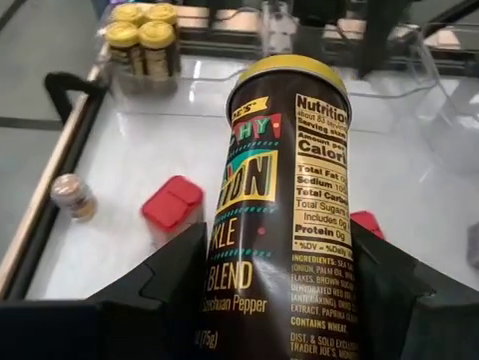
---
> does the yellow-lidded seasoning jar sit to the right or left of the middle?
Left
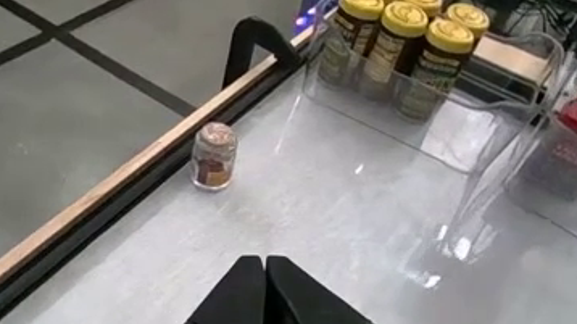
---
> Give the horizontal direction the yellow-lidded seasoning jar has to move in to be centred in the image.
Left
